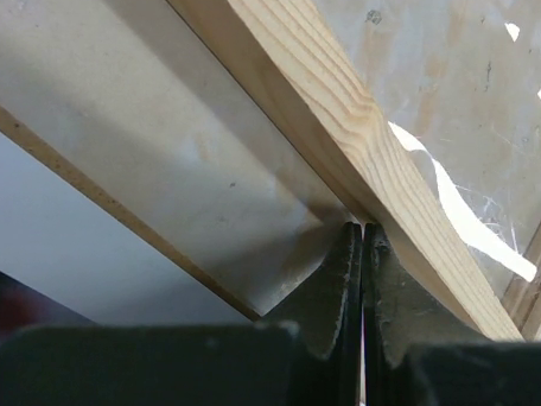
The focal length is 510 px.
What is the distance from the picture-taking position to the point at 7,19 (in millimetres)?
85

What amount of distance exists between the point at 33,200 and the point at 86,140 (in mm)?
14

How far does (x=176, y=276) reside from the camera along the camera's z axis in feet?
0.371

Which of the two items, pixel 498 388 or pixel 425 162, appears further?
pixel 425 162

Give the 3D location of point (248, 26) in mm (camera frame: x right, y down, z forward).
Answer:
(-4, -30, 89)

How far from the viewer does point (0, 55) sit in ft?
0.283

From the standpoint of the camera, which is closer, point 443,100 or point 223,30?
point 223,30

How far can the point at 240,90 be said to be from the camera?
11.4 centimetres

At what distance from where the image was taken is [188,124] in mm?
109

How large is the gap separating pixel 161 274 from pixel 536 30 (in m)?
0.178

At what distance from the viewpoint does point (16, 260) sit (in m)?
0.093

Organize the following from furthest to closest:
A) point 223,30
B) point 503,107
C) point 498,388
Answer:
1. point 503,107
2. point 223,30
3. point 498,388

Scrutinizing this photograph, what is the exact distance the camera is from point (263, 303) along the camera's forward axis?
0.453 ft

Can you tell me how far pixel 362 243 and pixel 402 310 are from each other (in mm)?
45

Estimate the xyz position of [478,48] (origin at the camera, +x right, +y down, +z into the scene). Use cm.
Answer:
(7.4, -5.5, 17.0)

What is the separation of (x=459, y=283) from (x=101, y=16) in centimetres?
13.1

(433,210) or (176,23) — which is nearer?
(176,23)

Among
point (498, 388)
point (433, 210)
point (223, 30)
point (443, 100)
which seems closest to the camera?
point (498, 388)

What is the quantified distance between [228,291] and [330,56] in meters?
0.061

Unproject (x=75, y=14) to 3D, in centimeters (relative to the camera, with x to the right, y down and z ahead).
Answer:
(-3.2, -3.2, 9.1)

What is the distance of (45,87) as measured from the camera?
0.091 meters

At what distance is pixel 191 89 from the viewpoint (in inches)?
4.23

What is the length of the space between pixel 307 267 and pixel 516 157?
126mm
